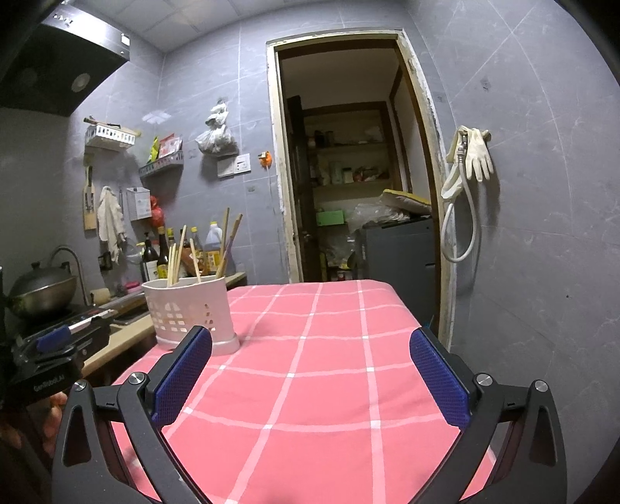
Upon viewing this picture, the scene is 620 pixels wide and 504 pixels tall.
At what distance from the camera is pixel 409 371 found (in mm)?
255

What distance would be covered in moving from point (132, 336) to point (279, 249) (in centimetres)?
72.8

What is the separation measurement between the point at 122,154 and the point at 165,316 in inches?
41.26

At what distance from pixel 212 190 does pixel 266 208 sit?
293mm

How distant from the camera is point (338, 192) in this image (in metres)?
2.238

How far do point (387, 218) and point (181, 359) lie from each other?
146.4 centimetres

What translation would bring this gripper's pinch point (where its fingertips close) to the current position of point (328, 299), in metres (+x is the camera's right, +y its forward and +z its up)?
(0.047, 0.429, -0.059)

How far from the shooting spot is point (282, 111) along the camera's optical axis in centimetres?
97.6

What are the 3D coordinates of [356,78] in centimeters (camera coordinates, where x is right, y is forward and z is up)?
(45.1, 171.3, 166.7)

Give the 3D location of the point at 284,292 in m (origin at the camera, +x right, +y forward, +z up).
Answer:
(-0.062, 0.629, -0.089)

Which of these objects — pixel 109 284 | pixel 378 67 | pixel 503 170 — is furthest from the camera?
pixel 378 67

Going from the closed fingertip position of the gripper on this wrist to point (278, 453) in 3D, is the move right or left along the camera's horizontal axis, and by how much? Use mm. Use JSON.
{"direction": "left", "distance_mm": 28}

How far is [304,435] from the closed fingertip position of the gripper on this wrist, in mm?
142

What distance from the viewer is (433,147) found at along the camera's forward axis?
2.918 feet

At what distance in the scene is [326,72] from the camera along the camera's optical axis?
63.85 inches

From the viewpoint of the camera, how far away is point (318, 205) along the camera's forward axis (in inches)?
89.88

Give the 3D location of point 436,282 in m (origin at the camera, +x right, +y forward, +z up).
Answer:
(0.647, 1.067, -0.115)

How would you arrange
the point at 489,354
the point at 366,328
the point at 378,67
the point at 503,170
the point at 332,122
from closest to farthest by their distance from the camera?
the point at 366,328, the point at 503,170, the point at 489,354, the point at 378,67, the point at 332,122

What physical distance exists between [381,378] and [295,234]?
2.811 ft

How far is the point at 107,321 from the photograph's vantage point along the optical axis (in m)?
0.414

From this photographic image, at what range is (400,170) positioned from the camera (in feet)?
6.500

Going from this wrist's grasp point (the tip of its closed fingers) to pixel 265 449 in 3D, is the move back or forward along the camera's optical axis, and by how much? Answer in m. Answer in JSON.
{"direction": "forward", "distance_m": 0.037}

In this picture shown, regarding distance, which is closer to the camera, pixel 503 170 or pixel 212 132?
pixel 503 170

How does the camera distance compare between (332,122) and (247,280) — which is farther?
(332,122)

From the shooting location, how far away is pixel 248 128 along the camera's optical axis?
3.224ft

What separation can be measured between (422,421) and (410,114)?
1904mm

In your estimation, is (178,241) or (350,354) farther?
(178,241)
